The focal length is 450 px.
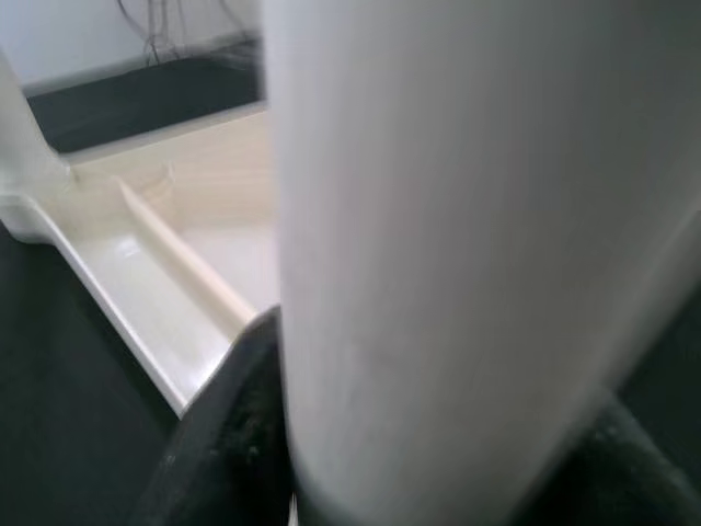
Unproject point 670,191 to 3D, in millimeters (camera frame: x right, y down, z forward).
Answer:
(36, -8, 51)

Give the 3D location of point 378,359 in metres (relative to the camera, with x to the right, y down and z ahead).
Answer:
(0.004, 0.014, 0.060)

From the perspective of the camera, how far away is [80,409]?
0.664 feet

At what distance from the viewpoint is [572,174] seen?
0.047 meters

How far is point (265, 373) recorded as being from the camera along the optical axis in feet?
0.217

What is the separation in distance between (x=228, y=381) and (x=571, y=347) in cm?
4.8

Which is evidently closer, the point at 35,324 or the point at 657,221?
the point at 657,221

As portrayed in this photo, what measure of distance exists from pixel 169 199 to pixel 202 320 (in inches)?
4.18

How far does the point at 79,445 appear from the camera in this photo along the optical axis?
0.629 ft

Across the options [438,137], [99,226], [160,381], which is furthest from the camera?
[99,226]

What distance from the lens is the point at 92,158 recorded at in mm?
285

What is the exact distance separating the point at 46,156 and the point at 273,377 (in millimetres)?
289

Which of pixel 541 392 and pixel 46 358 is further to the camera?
pixel 46 358

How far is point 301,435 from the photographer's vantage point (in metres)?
0.065

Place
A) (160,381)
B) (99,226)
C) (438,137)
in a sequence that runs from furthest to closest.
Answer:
(99,226)
(160,381)
(438,137)

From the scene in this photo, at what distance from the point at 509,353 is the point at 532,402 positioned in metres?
0.010

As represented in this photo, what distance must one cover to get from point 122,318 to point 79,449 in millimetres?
59

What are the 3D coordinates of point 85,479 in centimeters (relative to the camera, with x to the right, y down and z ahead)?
(-10.9, 9.1, 18.2)

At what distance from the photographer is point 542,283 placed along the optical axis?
5.2 cm

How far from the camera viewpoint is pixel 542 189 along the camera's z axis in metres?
0.047

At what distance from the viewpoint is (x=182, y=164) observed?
305mm

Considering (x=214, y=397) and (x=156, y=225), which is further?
(x=156, y=225)
